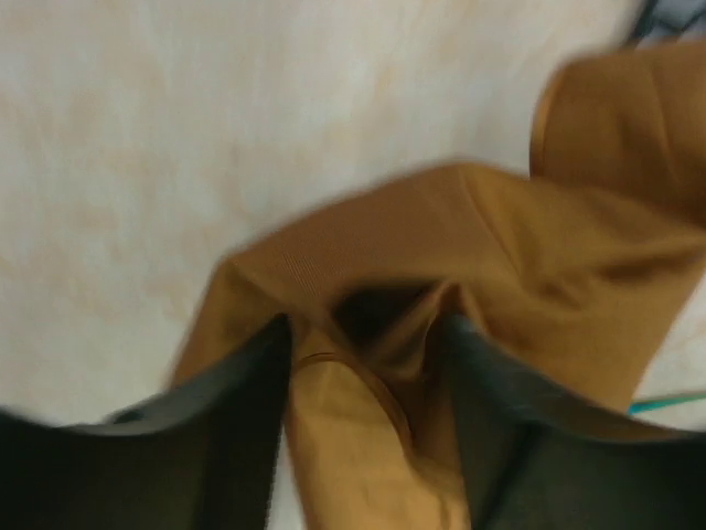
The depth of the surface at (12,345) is 376 millimetres.
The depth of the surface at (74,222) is 397 millimetres.
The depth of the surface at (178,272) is 395 millimetres.
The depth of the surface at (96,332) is 382 millimetres.
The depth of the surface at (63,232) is 395 millimetres.
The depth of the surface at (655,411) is 400 millimetres.
